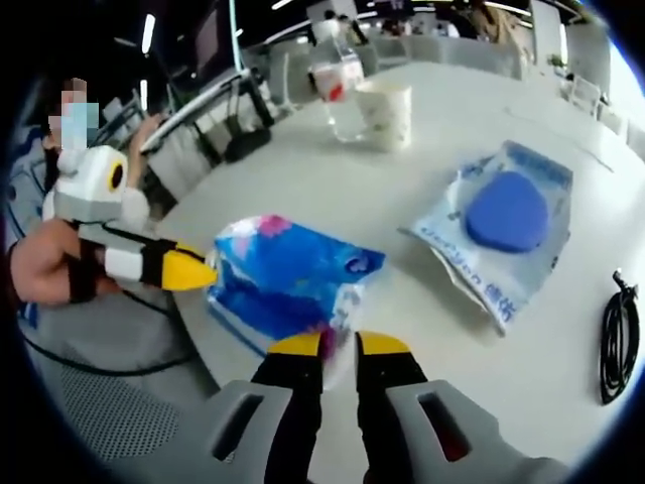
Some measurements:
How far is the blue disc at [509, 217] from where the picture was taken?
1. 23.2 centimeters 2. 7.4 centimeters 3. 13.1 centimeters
3.
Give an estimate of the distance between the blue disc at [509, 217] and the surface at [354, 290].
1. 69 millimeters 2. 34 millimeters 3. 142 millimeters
3.
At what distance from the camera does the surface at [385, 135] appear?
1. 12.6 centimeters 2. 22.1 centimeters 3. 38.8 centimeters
2.
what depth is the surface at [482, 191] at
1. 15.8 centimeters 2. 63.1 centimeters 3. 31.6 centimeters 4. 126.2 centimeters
1.
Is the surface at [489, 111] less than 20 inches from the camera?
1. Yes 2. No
1.
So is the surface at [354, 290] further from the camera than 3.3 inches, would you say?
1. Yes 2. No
1.
